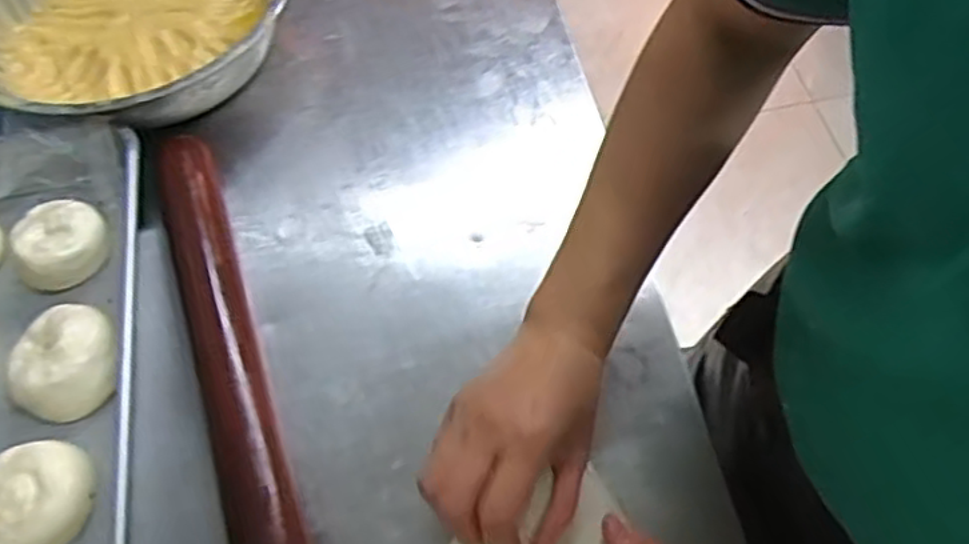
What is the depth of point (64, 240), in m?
0.510
